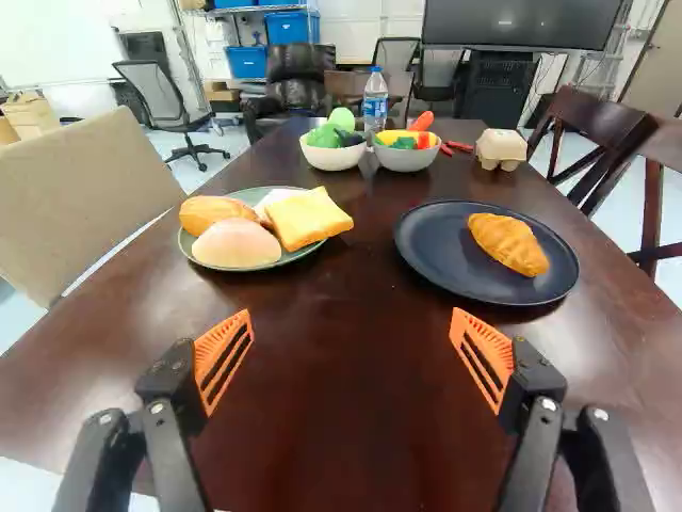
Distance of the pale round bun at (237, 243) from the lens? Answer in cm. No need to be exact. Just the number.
33
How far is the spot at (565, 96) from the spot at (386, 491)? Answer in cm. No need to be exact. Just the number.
103
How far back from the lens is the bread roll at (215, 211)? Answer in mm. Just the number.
381
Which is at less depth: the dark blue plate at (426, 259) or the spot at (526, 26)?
dark blue plate at (426, 259)
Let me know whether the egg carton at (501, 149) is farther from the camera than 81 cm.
No
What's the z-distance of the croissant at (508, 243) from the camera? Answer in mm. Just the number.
354
